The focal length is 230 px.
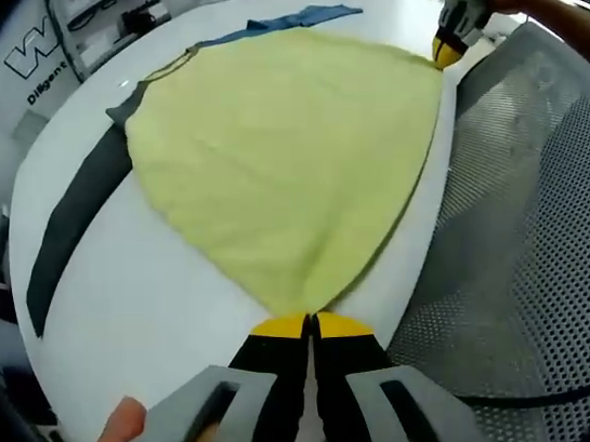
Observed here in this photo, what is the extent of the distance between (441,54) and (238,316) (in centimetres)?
38.7

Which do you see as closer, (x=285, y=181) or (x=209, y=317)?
(x=209, y=317)

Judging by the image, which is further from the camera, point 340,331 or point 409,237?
point 409,237

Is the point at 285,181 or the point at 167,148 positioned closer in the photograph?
the point at 285,181

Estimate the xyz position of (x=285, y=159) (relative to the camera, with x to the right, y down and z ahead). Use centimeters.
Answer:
(-0.8, -4.8, 17.7)

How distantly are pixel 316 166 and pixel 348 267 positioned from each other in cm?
7.9

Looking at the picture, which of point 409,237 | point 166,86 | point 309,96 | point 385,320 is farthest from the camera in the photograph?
point 166,86

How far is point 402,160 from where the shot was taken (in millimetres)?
170

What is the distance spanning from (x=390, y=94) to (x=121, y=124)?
13.25 inches

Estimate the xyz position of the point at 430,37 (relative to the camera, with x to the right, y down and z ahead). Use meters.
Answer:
(0.286, -0.398, 0.310)

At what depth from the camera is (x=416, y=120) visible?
190mm

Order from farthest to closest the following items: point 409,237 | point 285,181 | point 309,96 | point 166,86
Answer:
point 166,86 > point 309,96 > point 285,181 > point 409,237

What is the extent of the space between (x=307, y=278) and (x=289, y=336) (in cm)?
5.4

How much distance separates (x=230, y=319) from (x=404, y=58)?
38.1 centimetres

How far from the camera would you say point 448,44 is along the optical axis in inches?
7.47

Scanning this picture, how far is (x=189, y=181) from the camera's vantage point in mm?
174

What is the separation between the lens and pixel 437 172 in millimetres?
164

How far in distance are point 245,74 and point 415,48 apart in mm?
297

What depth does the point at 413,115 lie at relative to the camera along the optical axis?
0.19m

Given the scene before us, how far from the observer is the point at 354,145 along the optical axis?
7.02 inches

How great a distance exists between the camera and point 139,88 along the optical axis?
0.28 m

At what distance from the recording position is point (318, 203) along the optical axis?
0.16 m

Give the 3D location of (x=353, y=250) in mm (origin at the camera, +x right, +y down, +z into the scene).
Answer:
(37, 19, 142)
